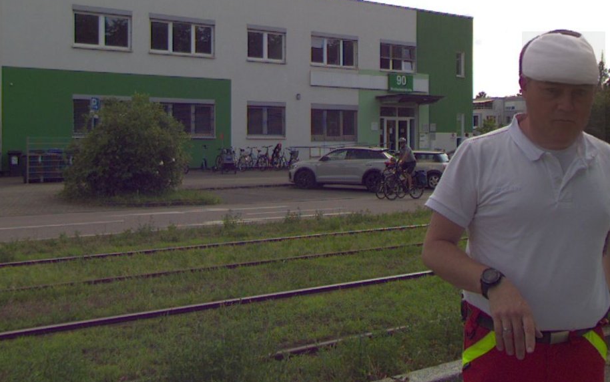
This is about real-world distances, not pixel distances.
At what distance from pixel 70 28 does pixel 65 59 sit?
4.45 feet

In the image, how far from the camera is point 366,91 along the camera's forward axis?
38152 millimetres

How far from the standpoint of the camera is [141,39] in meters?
29.7

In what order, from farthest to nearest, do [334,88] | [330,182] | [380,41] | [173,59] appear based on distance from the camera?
[380,41]
[334,88]
[173,59]
[330,182]

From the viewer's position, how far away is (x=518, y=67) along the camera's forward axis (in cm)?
169

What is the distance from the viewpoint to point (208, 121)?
3220cm

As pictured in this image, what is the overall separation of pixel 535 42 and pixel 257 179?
23054 mm

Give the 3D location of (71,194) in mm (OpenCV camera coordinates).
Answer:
(-6687, 113, 18349)

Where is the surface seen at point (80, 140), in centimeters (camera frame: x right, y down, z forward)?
(-654, -139, 1864)

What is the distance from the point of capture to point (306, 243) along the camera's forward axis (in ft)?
30.1

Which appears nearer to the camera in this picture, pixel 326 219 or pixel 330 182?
pixel 326 219

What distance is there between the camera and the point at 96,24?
28.4 meters

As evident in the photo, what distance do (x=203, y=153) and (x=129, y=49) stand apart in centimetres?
606

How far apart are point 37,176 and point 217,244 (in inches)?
663

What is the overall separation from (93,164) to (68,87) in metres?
11.8

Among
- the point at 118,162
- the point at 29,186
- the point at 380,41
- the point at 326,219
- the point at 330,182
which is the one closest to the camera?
the point at 326,219

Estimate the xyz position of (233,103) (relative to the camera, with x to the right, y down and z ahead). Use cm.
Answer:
(-364, -424, 3284)

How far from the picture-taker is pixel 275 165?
32212 millimetres

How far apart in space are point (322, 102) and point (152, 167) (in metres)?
19.8

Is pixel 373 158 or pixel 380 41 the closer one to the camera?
pixel 373 158

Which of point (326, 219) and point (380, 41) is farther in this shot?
point (380, 41)

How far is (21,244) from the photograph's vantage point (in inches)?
337

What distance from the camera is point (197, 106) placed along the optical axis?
31688 mm
